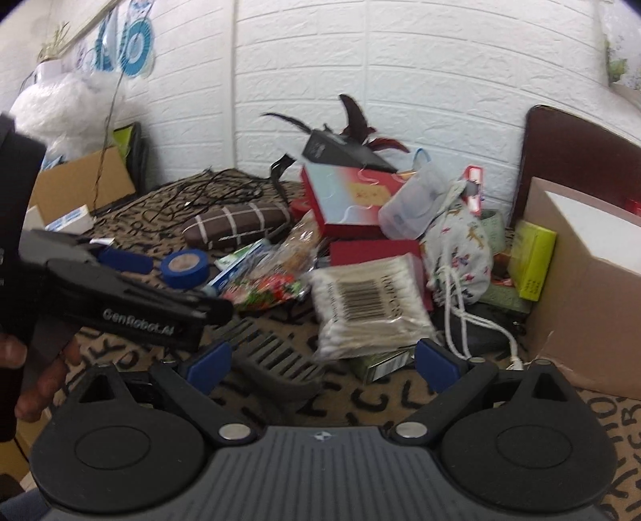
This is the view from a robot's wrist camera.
Q: From the camera's point of view, which is nearer: the surface at (451, 279) or the surface at (98, 217)?
A: The surface at (451, 279).
Q: Which one is farther, camera-wise: the surface at (307, 77) or the surface at (393, 63)?
A: The surface at (307, 77).
Q: What's the depth to the surface at (233, 35) (cm)?
A: 48.2 cm.
Q: How far are the surface at (98, 217) and the surface at (233, 35) from each other (cm)?
A: 47.9 cm.
Q: The surface at (528, 346) closer than 30 cm to the lens? Reply YES or NO.
A: YES.
